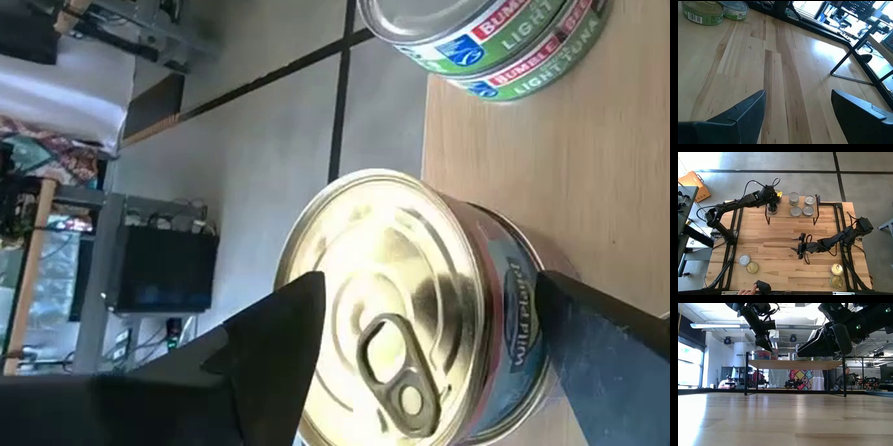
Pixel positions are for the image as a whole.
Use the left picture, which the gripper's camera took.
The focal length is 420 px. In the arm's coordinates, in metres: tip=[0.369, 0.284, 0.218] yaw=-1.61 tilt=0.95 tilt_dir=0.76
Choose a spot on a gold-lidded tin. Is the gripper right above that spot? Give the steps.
Gold-lidded tin: pixel (408, 332)
Spot straight below the gripper: (436, 292)
Gap right in the picture ≈ -0.005 m
Gap up in the picture ≈ -0.010 m
Picture right, in the arm's axes = (cos(yaw), sin(yaw)) = (cos(-1.61), sin(-1.61)) = (-0.039, -0.999)
Picture up, in the arm's axes = (-sin(yaw), cos(yaw)) = (0.999, -0.039)
Move = gap right × picture right + gap up × picture up = -0.005 × (-0.039, -0.999) + (-0.010) × (0.999, -0.039) = (-0.010, 0.005) m
Target = tip + move = (0.369, 0.284) + (-0.010, 0.005) = (0.359, 0.289) m
Distance to move = √((-0.010)² + 0.005²) = 0.011 m
Lined up (within 0.02 m)? 0.011 < 0.02, so yes
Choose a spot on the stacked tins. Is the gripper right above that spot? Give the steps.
Stacked tins: pixel (498, 29)
Spot straight below the gripper: (436, 292)
Gap right in the picture ≈ 0.010 m
Gap up in the picture ≈ 0.089 m
Picture right, in the arm's axes = (cos(yaw), sin(yaw)) = (cos(-1.61), sin(-1.61)) = (-0.039, -0.999)
Picture up, in the arm's axes = (-sin(yaw), cos(yaw)) = (0.999, -0.039)
Move = gap right × picture right + gap up × picture up = 0.010 × (-0.039, -0.999) + 0.089 × (0.999, -0.039) = (0.089, -0.013) m
Target = tip + move = (0.369, 0.284) + (0.089, -0.013) = (0.458, 0.271) m
Distance to move = √(0.089² + (-0.013)²) = 0.090 m
Lined up (within 0.02 m)? 0.090 ≥ 0.02, so no
